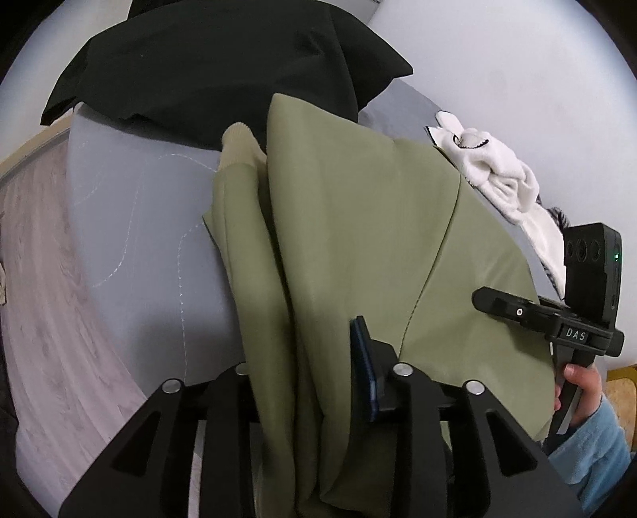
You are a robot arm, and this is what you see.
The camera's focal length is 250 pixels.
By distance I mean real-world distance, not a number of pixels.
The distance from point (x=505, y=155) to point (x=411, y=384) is 63.8 centimetres.
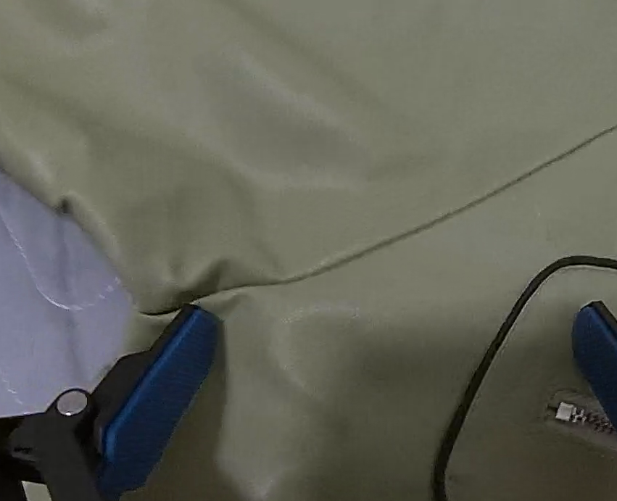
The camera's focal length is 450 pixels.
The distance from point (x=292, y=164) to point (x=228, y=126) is 2.7 centimetres.
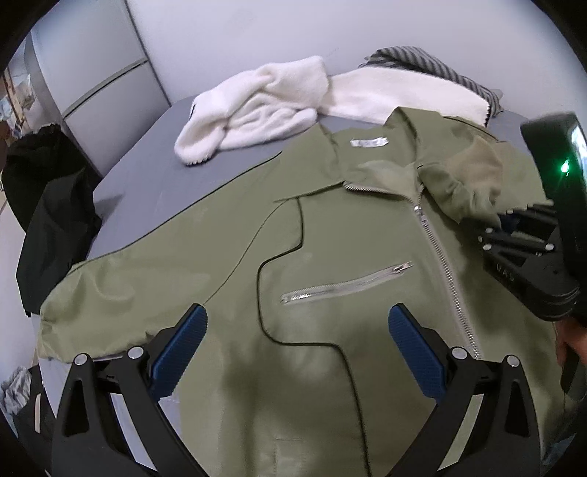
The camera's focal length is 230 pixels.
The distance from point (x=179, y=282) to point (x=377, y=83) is 50.9 centimetres.
